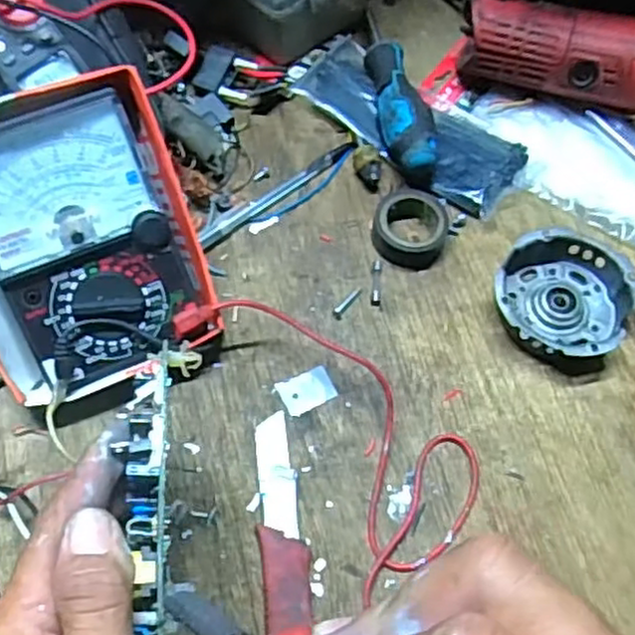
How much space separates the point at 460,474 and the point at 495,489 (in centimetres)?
2.1

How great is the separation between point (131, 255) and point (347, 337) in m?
0.144

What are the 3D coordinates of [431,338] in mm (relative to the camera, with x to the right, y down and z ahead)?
(73, 14, 459)

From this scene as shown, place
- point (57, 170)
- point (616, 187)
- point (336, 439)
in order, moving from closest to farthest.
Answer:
point (57, 170) < point (336, 439) < point (616, 187)

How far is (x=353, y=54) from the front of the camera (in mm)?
555

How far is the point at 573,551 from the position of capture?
0.407 meters

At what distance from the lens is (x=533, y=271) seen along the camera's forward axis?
0.481 m

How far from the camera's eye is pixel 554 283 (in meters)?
0.473

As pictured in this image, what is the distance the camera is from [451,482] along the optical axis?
41.9 cm

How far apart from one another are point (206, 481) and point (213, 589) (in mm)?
60

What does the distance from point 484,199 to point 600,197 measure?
82 millimetres

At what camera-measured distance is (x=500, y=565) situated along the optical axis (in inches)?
6.13

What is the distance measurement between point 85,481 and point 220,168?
10.99 inches

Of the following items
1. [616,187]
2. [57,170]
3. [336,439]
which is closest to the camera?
[57,170]

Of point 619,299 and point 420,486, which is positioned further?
point 619,299

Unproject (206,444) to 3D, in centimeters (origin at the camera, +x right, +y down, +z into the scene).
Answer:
(-6.6, 7.6, 42.2)

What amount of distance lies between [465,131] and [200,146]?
0.624 feet

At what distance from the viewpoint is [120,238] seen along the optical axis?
0.397 m

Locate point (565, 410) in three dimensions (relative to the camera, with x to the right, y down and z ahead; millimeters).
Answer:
(152, 57, 442)

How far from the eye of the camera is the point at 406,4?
1.939ft

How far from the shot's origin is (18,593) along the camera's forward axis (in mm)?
240

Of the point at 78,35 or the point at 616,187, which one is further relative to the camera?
the point at 616,187
